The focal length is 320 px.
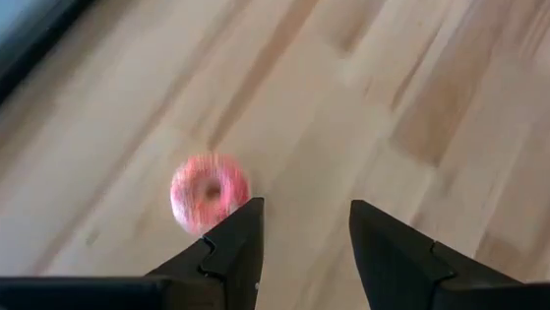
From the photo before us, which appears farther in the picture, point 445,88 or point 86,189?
point 445,88

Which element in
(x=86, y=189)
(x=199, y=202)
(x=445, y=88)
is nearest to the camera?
(x=199, y=202)

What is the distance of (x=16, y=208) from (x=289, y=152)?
7.66 inches

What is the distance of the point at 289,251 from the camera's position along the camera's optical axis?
0.701 ft

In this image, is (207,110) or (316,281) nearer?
(316,281)

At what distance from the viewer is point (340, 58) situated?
0.863 feet

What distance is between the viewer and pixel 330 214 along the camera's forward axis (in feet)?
0.73

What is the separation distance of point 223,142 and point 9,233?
0.512 ft

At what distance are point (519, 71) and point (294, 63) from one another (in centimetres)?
18.8

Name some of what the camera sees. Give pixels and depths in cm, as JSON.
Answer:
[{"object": "small pink donut", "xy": [209, 193], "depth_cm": 20.9}]

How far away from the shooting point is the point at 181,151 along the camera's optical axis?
0.24 m

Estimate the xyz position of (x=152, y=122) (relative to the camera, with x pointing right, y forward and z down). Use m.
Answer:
(-0.093, 0.244, -0.025)

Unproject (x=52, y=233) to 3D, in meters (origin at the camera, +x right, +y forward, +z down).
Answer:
(-0.151, 0.218, 0.054)

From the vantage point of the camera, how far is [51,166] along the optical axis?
23.3 centimetres

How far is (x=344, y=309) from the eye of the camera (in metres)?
0.20

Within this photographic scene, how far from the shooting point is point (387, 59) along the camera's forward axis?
263mm

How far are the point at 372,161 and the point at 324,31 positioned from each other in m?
0.12

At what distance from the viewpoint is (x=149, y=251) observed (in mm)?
214
